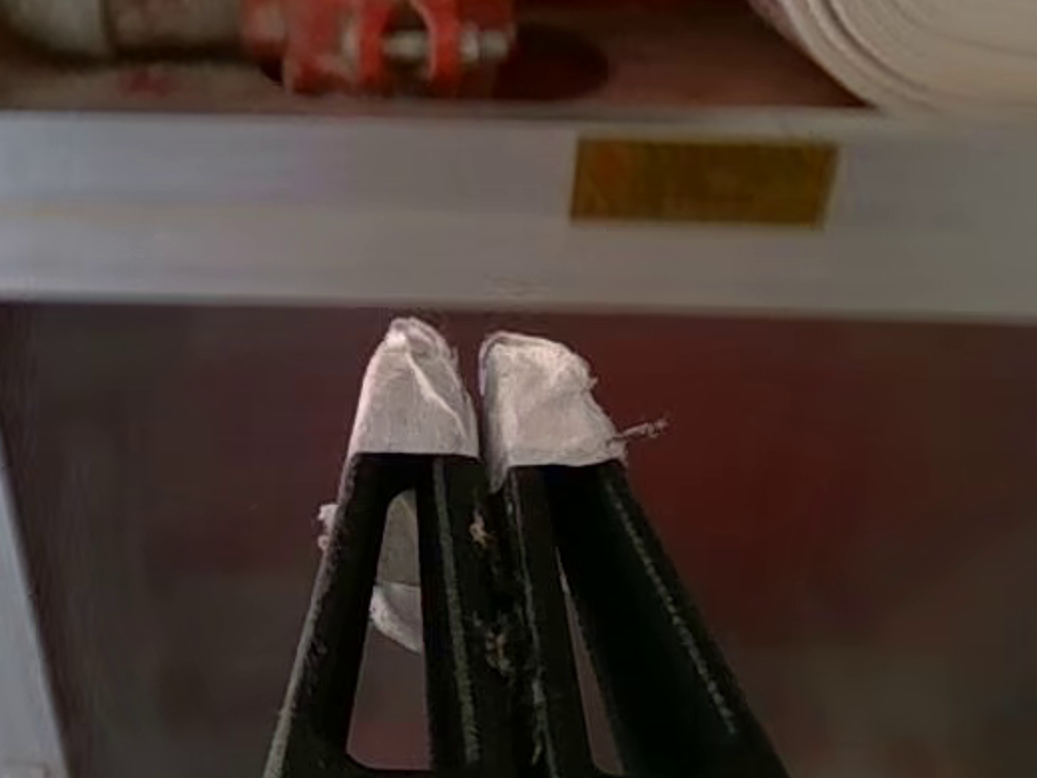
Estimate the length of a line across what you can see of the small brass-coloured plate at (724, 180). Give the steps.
Actual size ≈ 9.6 cm
Edges: (571, 179), (840, 182)
Size in pixels = √((840 − 571)² + (182 − 179)²) = 269 px
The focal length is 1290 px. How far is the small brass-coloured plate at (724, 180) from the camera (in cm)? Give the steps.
Distance = focal length × actual size / size in pixels = 1290 × 9.6 / 269 = 46.0 cm
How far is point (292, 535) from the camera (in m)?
0.577
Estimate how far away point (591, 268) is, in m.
0.486
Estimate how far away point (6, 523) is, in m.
0.580
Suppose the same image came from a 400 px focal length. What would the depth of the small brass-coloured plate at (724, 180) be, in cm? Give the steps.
Distance = focal length × actual size / size in pixels = 400 × 9.6 / 269 = 14.3 cm
